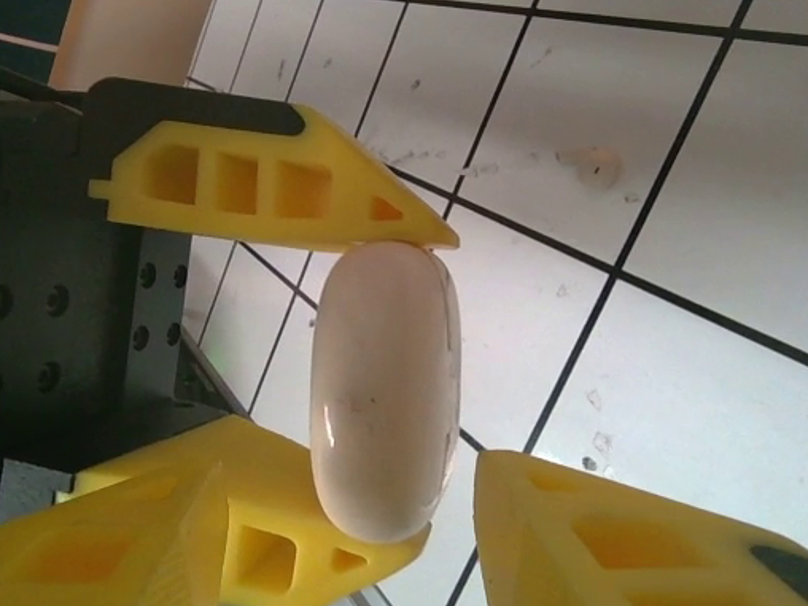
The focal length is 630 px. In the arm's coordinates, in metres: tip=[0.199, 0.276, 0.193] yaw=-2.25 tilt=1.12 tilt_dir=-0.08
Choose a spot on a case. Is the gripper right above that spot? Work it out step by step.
Case: pixel (385, 376)
Spot straight below the gripper: (361, 486)
Gap right in the picture ≈ 0.006 m
Gap up in the picture ≈ 0.016 m
Picture right, in the arm's axes = (cos(yaw), sin(yaw)) = (cos(-2.25), sin(-2.25)) = (-0.628, -0.778)
Picture up, in the arm's axes = (-sin(yaw), cos(yaw)) = (0.778, -0.628)
Move = gap right · picture right + gap up · picture up = 0.006 · (-0.628, -0.778) + 0.016 · (0.778, -0.628) = (0.009, -0.015) m
New position = tip + move = (0.199, 0.276) + (0.009, -0.015) = (0.208, 0.261) m
Length of the move = √(0.009² + (-0.015)²) = 0.017 m
Lined up (within 0.02 m)? 0.017 < 0.02, so yes
